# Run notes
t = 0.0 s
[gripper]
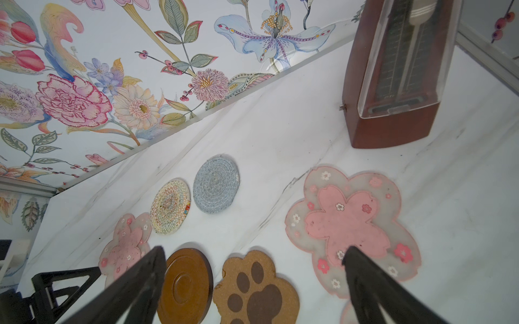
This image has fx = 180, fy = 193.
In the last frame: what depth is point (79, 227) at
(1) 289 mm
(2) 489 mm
(2) 489 mm
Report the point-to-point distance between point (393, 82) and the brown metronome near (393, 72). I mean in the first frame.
11 mm
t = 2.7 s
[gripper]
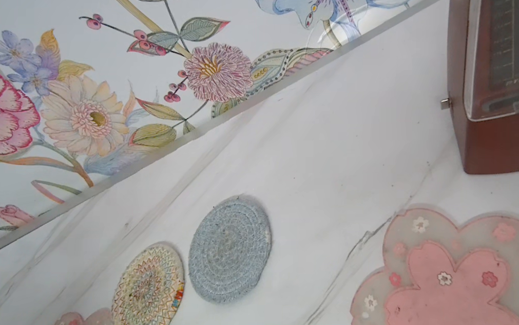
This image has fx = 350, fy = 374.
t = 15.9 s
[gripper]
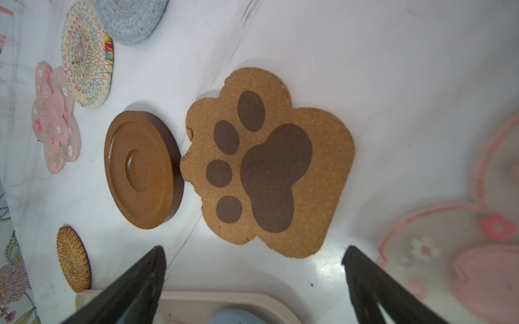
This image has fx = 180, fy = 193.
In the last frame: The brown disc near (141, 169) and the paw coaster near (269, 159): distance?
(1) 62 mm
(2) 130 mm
(2) 130 mm
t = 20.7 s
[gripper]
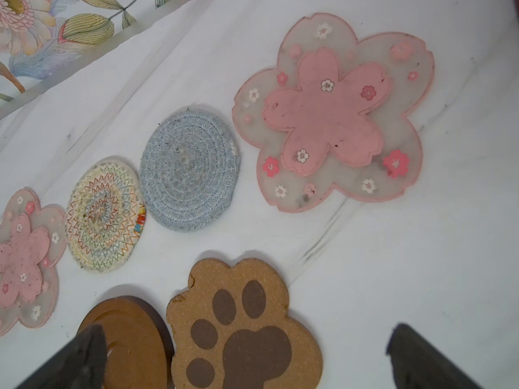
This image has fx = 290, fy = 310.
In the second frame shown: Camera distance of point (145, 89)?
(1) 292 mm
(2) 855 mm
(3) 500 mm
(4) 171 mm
(3) 500 mm
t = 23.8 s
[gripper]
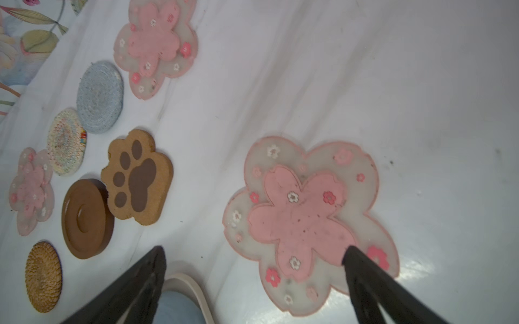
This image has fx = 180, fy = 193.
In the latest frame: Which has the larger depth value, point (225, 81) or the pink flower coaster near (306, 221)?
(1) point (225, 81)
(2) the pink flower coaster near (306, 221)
(1) point (225, 81)
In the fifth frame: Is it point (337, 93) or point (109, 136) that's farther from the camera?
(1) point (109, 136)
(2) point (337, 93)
(1) point (109, 136)
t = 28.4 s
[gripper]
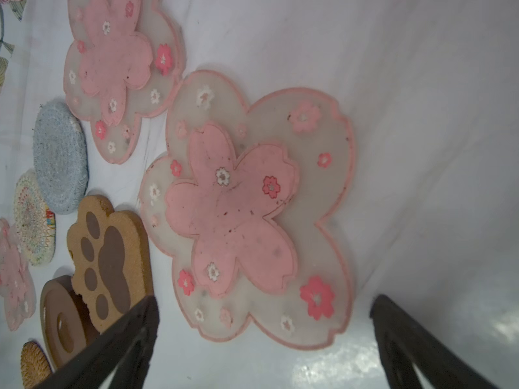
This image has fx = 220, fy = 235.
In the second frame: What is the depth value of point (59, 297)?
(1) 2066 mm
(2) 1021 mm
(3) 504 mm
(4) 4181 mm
(3) 504 mm
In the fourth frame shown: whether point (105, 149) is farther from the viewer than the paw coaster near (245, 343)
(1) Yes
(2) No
(1) Yes
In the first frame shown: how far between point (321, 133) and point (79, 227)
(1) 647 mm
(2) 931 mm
(1) 647 mm
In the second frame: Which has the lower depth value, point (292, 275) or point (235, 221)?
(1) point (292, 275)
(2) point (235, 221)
(1) point (292, 275)
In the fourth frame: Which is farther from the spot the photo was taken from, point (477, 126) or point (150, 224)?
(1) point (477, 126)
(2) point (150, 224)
(2) point (150, 224)
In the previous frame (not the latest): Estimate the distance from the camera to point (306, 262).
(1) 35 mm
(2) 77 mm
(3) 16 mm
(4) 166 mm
(4) 166 mm
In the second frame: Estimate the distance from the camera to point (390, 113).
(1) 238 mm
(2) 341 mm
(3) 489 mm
(2) 341 mm
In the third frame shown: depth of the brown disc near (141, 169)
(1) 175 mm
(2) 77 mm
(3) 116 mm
(1) 175 mm
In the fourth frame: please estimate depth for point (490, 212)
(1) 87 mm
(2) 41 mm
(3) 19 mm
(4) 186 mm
(4) 186 mm
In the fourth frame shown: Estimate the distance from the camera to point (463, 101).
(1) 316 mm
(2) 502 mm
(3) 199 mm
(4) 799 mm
(3) 199 mm
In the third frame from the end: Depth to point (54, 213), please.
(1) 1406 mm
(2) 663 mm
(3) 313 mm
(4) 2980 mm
(3) 313 mm
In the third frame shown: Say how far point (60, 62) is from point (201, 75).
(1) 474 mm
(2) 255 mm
(2) 255 mm
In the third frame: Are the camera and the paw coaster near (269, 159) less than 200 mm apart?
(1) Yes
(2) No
(1) Yes
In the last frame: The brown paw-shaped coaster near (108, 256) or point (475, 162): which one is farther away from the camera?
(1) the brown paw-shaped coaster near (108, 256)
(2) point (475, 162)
(1) the brown paw-shaped coaster near (108, 256)
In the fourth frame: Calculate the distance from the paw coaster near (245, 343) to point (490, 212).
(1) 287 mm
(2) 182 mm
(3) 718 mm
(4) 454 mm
(2) 182 mm
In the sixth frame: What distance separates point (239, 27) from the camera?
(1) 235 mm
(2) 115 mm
(2) 115 mm
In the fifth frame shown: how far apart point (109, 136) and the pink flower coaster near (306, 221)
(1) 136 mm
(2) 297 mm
(2) 297 mm
